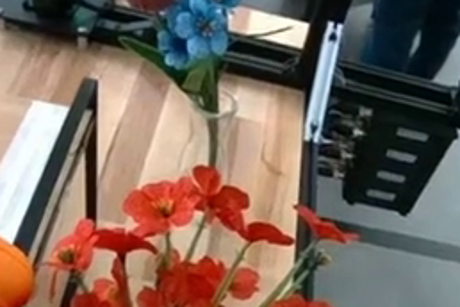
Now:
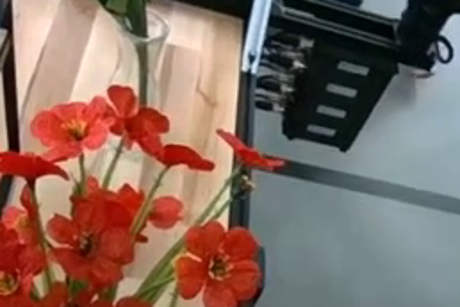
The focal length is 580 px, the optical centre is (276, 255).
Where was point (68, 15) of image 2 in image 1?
[142, 92]
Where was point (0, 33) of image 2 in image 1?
[87, 114]
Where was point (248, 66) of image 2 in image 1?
[310, 136]
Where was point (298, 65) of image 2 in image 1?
[358, 132]
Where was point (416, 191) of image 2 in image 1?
out of view
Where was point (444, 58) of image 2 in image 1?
out of view
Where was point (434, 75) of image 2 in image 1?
out of view
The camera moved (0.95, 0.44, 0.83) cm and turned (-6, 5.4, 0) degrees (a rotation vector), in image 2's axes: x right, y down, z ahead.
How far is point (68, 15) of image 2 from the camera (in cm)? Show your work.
Same point in image 1: (142, 92)
Lens distortion: small
Without the rotation = (142, 92) rotated by (6, -5.4, 0) degrees = (77, 19)
Disparity in x = 77 - 68 = 9 px, too small to triangulate
Depth: about 68.7 cm
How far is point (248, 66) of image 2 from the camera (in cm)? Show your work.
Same point in image 1: (310, 136)
Lens distortion: small
Without the rotation = (310, 136) rotated by (6, -5.4, 0) degrees = (255, 71)
Disparity in x = 255 - 248 = 7 px, too small to triangulate
Depth: about 71.0 cm
